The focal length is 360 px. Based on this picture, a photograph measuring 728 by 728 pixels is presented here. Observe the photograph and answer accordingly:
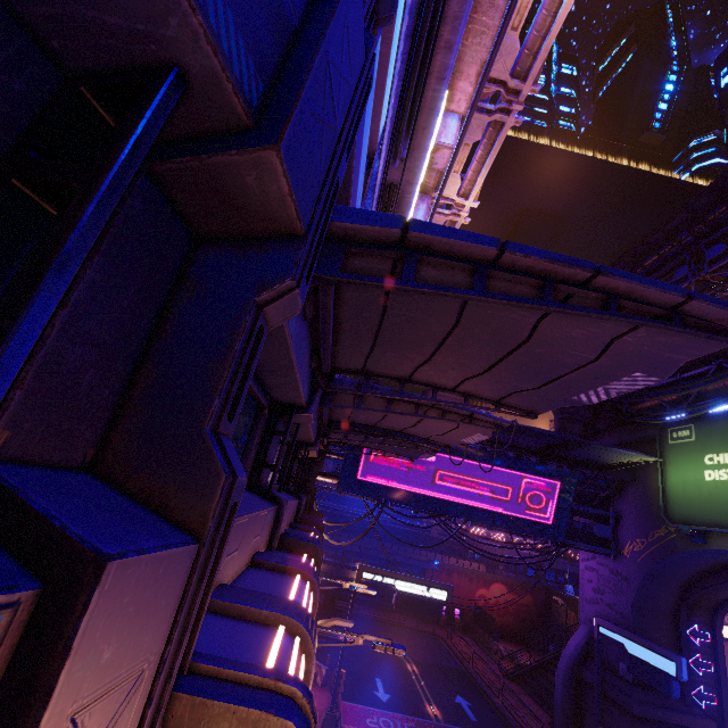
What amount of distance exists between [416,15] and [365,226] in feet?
13.4

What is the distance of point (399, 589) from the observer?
19.5m

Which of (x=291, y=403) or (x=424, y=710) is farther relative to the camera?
(x=424, y=710)

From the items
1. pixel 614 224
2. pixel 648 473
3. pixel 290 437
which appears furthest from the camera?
pixel 614 224

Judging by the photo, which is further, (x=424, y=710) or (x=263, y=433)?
(x=424, y=710)

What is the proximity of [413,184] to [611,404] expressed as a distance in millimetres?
25586

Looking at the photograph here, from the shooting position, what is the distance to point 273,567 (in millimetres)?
4551

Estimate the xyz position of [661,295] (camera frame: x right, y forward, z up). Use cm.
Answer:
(262, 320, 61)

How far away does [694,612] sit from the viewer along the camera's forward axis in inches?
818

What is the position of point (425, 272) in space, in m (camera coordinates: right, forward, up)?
(0.61, 3.57, 0.90)

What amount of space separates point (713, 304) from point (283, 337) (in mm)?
3854

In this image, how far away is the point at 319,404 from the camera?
778cm

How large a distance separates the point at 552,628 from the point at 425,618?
13.6 metres

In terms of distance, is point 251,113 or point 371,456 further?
point 371,456

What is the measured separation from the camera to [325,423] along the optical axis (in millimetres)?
10797

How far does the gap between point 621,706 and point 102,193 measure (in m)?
30.0

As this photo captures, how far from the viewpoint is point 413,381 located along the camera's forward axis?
6.70 metres

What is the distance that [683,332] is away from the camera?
3338mm

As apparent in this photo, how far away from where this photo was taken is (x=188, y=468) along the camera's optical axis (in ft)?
4.99

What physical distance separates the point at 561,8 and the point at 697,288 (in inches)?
1707

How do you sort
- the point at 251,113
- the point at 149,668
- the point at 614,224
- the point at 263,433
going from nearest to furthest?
1. the point at 149,668
2. the point at 251,113
3. the point at 263,433
4. the point at 614,224

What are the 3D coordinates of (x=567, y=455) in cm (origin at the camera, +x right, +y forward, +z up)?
(1228, 2202, -554)

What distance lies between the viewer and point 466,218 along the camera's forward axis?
17375mm
